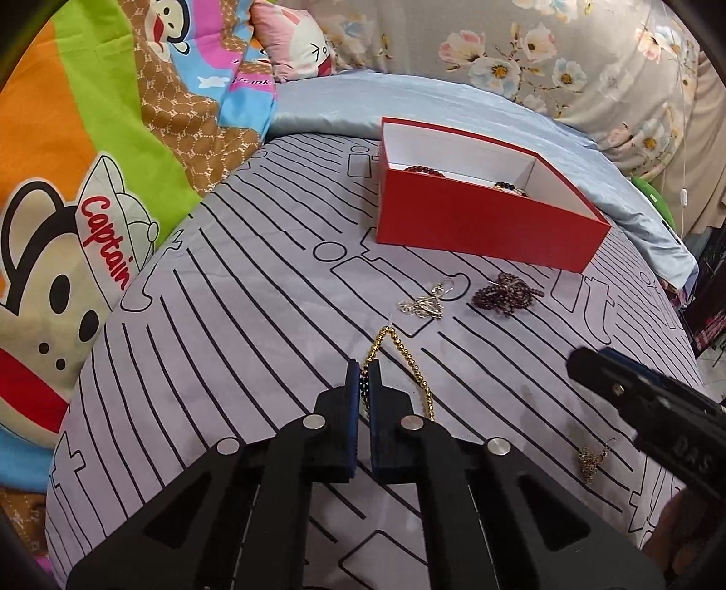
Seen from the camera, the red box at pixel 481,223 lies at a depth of 20.0 centimeters.
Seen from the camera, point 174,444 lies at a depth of 10.7 centimeters.
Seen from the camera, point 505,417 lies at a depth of 13.7 centimeters.
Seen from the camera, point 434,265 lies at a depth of 21.2 centimeters.
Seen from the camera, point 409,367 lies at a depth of 15.5 centimeters.
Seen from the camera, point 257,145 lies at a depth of 36.3 centimeters.
